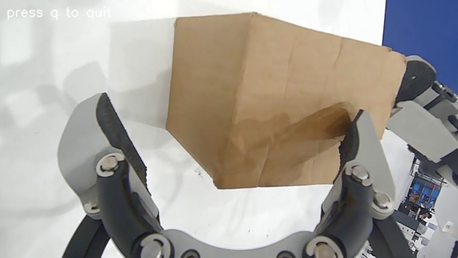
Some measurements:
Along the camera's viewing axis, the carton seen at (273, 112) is 11 centimetres out.
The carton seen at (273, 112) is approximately 8 centimetres in width.
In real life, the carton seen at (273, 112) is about 14 centimetres long.
